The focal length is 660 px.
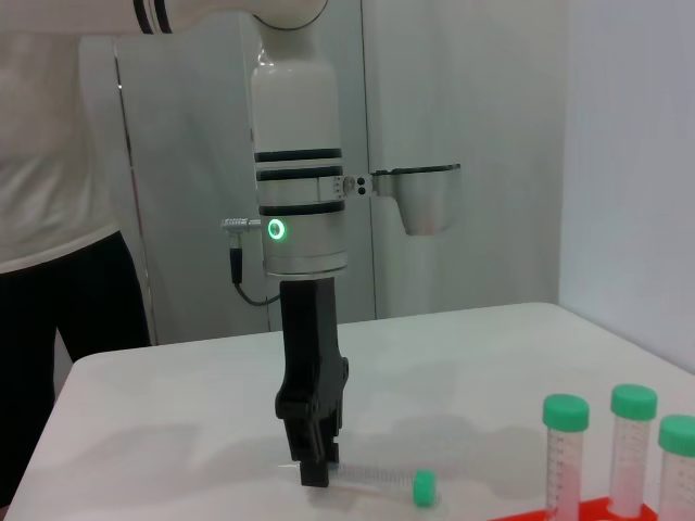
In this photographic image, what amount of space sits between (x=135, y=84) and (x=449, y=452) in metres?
1.747

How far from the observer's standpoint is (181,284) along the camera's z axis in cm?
215.0

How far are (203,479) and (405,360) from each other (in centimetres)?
28.7

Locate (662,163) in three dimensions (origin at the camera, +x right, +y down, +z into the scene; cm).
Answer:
(32.7, -10.5, 70.5)

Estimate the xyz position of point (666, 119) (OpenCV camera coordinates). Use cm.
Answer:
(32.5, -14.9, 69.5)

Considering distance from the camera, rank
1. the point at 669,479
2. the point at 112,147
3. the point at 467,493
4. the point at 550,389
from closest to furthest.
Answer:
1. the point at 669,479
2. the point at 467,493
3. the point at 550,389
4. the point at 112,147

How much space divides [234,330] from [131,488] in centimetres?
174.5

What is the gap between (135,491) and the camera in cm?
48.8

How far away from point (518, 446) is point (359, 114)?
165.7cm

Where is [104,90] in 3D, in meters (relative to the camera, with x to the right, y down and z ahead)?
(-0.739, -0.508, 1.962)

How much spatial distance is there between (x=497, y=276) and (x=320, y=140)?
930mm

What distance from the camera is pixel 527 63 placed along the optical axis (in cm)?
107.0

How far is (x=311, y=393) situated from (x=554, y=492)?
0.524 feet

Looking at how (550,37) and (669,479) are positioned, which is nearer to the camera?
(669,479)

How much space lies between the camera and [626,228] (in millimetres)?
776

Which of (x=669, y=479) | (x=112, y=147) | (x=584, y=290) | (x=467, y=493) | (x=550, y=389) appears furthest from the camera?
(x=112, y=147)

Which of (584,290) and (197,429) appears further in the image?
(584,290)

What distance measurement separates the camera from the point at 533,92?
1.064 m

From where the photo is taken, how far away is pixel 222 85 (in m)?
2.012

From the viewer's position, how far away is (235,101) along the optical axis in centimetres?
203.1

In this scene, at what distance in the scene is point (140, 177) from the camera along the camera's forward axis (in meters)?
2.041

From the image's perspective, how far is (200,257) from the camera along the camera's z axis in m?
2.135
